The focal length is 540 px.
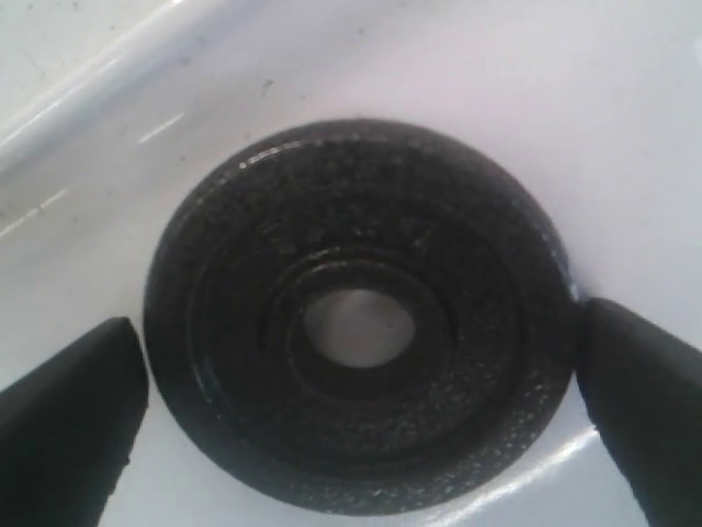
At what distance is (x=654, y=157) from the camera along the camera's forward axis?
11.1 cm

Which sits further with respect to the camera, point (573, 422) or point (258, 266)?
point (573, 422)

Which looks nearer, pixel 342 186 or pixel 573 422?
pixel 342 186

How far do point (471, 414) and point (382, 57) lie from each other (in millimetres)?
75

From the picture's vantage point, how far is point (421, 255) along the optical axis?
10.6 centimetres

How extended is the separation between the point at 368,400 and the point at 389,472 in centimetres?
1.6

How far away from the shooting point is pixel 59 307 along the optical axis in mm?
130

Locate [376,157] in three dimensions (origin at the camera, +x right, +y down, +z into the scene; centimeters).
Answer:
(0.5, -1.5, 10.0)

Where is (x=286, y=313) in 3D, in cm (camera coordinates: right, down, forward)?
(-1.3, 1.5, 11.0)

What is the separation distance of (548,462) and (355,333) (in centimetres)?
5.9

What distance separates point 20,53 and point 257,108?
0.050 meters

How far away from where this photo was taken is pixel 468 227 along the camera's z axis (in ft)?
0.339

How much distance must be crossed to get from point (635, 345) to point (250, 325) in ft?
0.232

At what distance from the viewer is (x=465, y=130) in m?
0.112

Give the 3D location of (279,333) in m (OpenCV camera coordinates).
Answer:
(-0.015, 0.019, 0.111)

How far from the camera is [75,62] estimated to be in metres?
0.113

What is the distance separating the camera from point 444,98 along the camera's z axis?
0.110 metres

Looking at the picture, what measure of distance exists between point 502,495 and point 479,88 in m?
0.099

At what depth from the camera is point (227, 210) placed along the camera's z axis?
0.102 metres

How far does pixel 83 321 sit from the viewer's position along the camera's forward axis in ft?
0.429
